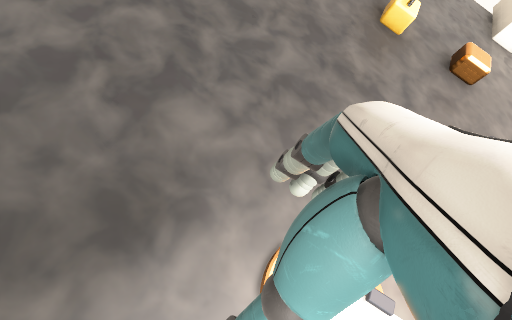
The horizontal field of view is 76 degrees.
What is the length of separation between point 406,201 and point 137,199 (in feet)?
0.79

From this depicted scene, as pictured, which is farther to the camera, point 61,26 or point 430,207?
point 61,26

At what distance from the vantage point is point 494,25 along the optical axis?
2.369 ft

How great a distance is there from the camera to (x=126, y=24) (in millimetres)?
352

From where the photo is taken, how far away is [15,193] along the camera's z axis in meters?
0.24

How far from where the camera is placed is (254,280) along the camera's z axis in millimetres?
277

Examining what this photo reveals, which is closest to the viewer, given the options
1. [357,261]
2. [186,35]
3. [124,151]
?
[357,261]

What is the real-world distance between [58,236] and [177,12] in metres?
0.28

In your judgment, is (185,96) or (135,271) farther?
(185,96)

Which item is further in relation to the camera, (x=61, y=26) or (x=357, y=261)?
(x=61, y=26)

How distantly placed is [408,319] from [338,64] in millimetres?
322

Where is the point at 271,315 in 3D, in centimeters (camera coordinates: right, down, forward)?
(0.5, 5.0, 10.5)

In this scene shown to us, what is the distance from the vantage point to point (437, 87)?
0.53 metres

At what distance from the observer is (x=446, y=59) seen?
0.58 m

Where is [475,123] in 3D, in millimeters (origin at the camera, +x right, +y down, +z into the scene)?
(348, -58, 521)

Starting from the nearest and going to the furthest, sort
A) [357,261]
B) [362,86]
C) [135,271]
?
1. [357,261]
2. [135,271]
3. [362,86]

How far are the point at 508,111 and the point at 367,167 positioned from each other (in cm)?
64.2

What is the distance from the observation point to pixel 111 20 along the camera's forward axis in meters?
0.35

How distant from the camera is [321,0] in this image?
0.52 metres

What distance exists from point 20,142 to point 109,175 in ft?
0.23

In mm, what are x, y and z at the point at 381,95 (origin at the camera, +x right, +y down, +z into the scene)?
(177, -91, 463)

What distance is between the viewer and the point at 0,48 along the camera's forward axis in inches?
11.33

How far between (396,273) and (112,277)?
22.3cm
